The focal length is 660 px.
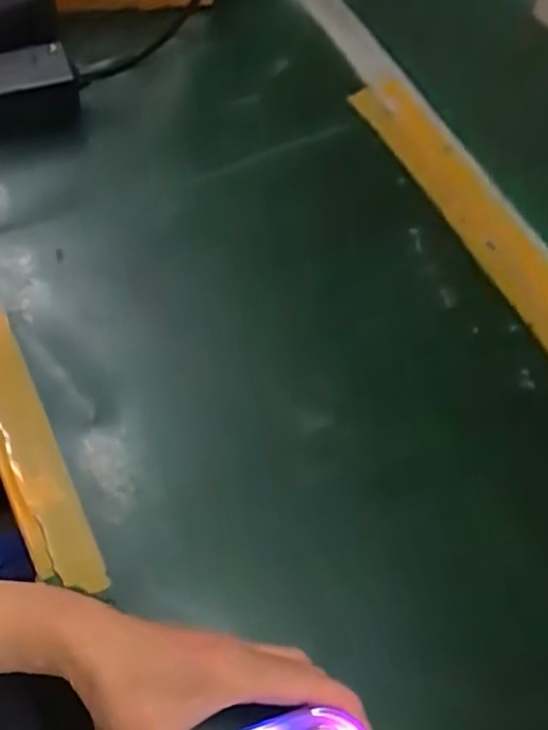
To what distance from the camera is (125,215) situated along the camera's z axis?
1.807 feet

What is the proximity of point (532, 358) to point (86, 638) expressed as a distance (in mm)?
378

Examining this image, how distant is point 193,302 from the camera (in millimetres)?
501

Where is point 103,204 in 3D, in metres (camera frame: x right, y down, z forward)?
(-0.140, -0.117, 0.557)

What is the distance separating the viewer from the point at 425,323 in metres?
0.536

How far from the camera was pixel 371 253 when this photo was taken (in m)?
0.563

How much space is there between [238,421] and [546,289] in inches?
9.95

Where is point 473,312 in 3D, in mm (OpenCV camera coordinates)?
(137, -25, 550)

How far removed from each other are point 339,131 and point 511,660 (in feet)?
1.465

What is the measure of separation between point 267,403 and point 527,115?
1.931 feet

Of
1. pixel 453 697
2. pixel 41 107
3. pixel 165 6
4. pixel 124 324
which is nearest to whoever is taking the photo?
pixel 453 697

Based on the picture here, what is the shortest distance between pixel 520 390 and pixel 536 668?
0.650 ft

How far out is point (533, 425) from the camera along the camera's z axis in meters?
0.496

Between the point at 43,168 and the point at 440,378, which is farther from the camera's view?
the point at 43,168

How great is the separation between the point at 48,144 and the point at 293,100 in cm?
21.3

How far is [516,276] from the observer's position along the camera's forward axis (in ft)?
1.879

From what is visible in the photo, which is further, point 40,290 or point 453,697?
point 40,290

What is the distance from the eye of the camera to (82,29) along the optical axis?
0.685 metres

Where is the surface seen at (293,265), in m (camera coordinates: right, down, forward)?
(0.008, -0.063, 0.542)

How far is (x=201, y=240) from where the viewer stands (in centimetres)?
54.0

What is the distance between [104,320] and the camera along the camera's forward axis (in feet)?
1.586

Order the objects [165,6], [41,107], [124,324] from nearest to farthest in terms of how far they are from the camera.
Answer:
1. [124,324]
2. [41,107]
3. [165,6]
